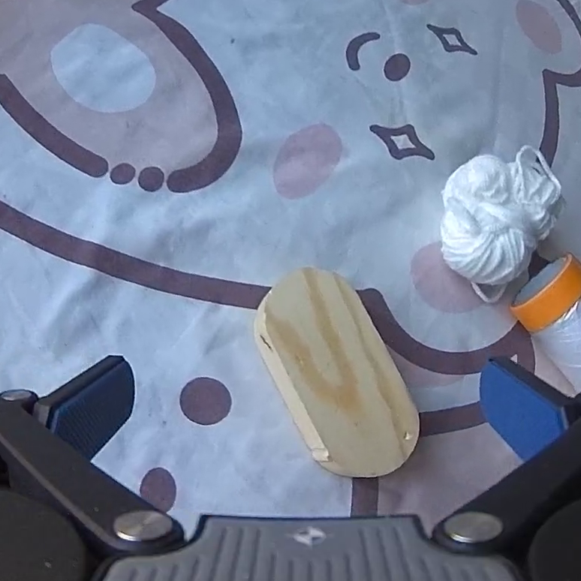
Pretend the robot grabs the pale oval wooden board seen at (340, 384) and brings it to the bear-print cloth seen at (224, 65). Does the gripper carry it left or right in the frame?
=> Left.
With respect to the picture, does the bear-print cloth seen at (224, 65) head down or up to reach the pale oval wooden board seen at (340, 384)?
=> Down.
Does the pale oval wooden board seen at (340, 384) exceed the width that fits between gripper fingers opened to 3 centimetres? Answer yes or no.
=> Yes.
